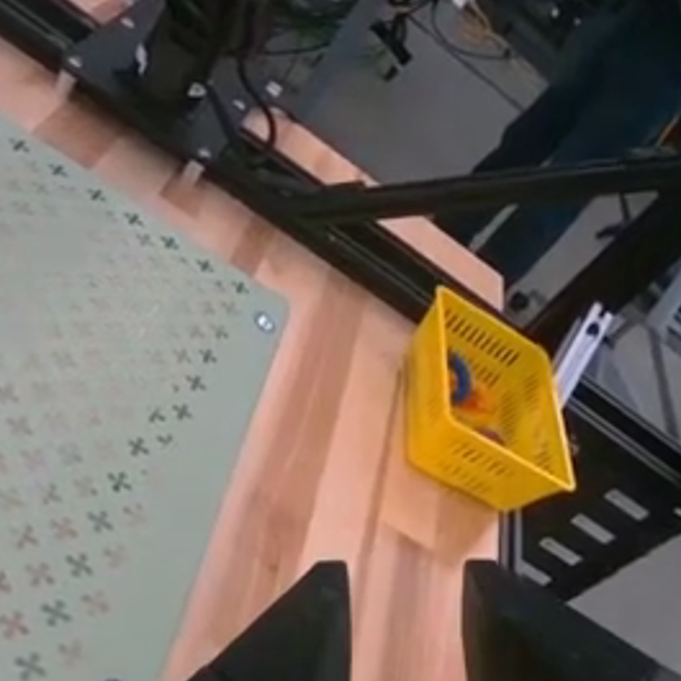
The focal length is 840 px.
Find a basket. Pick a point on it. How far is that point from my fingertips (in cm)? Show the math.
Where the fingertips would meet: pixel (413, 596), depth ≈ 11.0 cm
Basket: pixel (512, 471), depth ≈ 56.2 cm
Forward = object depth − fingertip depth = 56.2 − 11.0 = 45.2 cm
Right of the fingertips ≈ 10.9 cm
Down from the fingertips ≈ -0.5 cm
Distance = √(forward² + right² + down²) = √(45.2² + 10.9² + (-0.5)²) = 46.5 cm
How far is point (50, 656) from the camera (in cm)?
20.0
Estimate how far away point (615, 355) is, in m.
3.14
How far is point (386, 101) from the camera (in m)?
3.38
